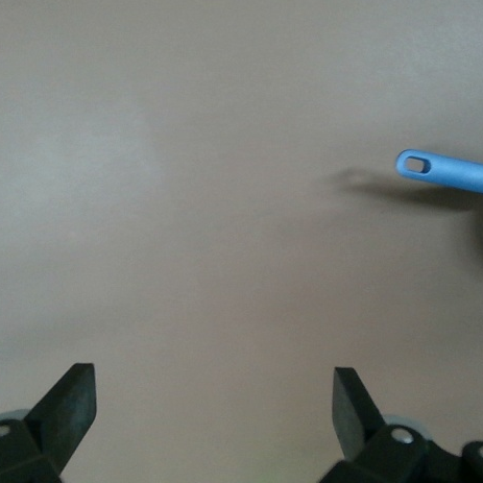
### How much farther forward along the gripper's axis is the handle than the fingertips?
271 mm

### If you want to line up with the handle, is it a left or a right move?
Right

